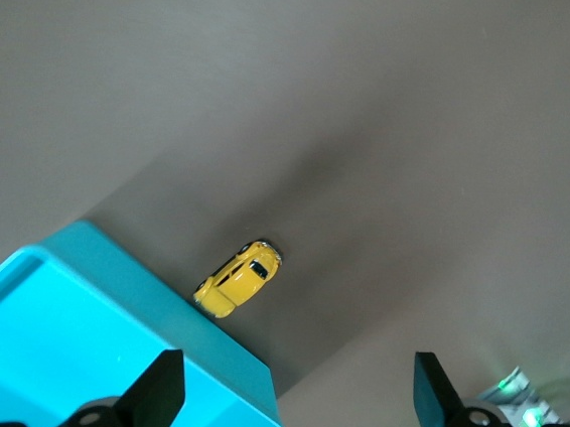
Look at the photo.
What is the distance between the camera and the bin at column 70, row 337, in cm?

around 45.4 centimeters

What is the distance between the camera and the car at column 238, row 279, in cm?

around 43.3 centimeters

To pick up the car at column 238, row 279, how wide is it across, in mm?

around 47 millimeters

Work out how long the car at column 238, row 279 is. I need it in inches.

around 4.2 inches

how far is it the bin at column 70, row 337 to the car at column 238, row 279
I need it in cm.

around 21.5 centimeters

